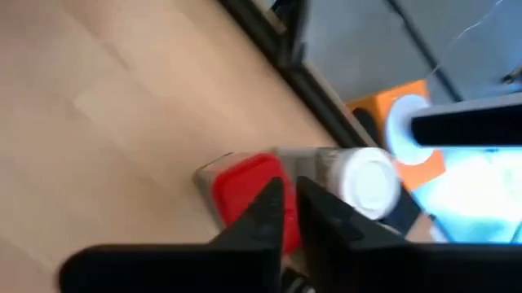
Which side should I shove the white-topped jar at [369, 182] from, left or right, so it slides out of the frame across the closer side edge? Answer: Left.
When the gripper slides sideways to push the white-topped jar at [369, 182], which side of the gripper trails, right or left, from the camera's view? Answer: Left.
